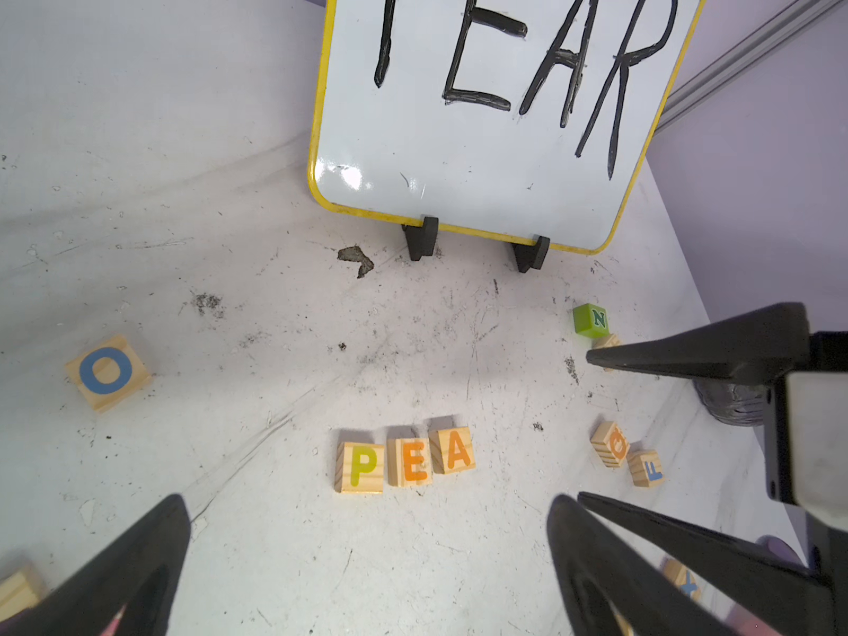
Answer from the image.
To put a marker next to the green cube @ (x=591, y=316) on the side nearest the orange-lettered block @ (x=407, y=451), should it go on the right or left of the green cube @ (x=591, y=316) in the photo?
A. left
B. right
Answer:
A. left
To keep a tool well away from the green cube @ (x=591, y=316), on which side of the orange-lettered block @ (x=407, y=451) should it wait, right or left in the image?
A. right
B. left
Answer:
B. left
Should the photographer's focus distance for the orange-lettered block @ (x=407, y=451) be set farther or nearer compared with that for the green cube @ (x=591, y=316)?
A. farther
B. nearer
Answer:
B. nearer
